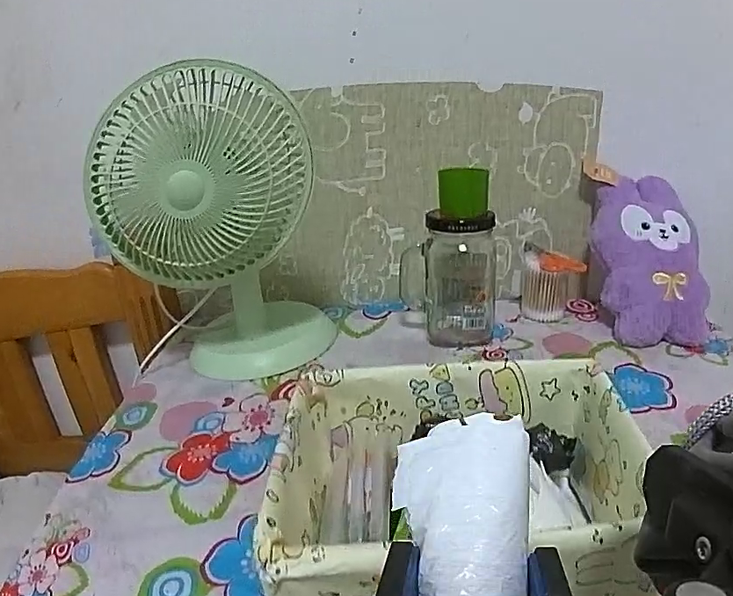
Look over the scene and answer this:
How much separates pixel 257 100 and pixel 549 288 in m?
0.392

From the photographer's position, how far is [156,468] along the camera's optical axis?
0.435 meters

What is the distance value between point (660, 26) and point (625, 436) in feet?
1.899

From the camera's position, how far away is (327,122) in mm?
657

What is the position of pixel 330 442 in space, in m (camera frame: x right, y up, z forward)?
(-0.026, -0.095, 0.352)

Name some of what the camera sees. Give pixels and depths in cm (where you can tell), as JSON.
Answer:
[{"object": "purple plush rabbit", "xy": [652, 263], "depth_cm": 55.3}, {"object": "small cotton-swab jar", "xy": [544, 285], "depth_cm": 61.6}, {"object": "green fan", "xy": [199, 192], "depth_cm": 45.1}, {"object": "green cap", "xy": [464, 193], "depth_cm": 54.2}, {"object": "pale yellow fabric basket", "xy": [296, 535]}]

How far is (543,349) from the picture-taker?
56.7 cm

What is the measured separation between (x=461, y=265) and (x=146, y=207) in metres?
0.314

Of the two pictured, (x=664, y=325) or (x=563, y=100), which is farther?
(x=563, y=100)

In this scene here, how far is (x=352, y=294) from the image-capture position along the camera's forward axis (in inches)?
28.82

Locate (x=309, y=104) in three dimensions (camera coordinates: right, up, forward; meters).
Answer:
(-0.077, 0.244, 0.648)

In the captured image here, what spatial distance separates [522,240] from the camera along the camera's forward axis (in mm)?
688

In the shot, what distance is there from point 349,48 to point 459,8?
0.456 ft

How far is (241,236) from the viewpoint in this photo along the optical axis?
48.3 cm

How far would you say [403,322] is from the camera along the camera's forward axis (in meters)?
0.666

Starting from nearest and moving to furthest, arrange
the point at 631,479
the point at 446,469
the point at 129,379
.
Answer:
the point at 446,469 → the point at 631,479 → the point at 129,379

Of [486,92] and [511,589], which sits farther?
[486,92]

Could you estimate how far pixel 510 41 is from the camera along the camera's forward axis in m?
0.600
